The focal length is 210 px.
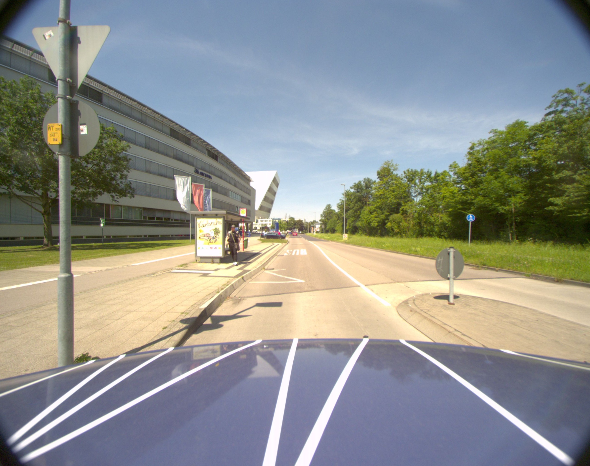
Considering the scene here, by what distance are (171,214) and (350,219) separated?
170 feet

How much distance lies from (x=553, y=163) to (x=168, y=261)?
88.7ft

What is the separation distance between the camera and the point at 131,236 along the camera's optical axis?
1066 inches

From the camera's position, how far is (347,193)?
73.2 m

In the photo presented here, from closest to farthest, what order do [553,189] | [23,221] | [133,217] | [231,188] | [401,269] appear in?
[401,269]
[553,189]
[23,221]
[133,217]
[231,188]

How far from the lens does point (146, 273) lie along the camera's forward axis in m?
7.66

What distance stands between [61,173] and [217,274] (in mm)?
6277

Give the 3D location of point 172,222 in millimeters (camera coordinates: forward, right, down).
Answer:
(32843, -19634, -2089)

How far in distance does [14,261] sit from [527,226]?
108 ft

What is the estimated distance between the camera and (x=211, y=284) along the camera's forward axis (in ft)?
21.0

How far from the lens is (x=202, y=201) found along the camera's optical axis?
25.3 metres

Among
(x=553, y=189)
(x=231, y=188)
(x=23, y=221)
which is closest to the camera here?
(x=553, y=189)

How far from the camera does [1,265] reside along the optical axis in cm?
858

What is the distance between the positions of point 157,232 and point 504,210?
132 ft

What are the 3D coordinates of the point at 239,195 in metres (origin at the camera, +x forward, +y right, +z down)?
(55.03, -15.13, -10.57)

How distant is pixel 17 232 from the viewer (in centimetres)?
1914

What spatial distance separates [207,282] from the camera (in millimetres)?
6642

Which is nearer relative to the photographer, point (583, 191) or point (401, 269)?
point (401, 269)

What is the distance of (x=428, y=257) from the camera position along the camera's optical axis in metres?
13.1

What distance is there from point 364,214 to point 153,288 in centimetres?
5374

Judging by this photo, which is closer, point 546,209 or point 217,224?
point 217,224

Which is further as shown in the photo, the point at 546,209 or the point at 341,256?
the point at 546,209

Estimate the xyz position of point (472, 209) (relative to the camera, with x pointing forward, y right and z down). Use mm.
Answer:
(19109, 16289, -2406)
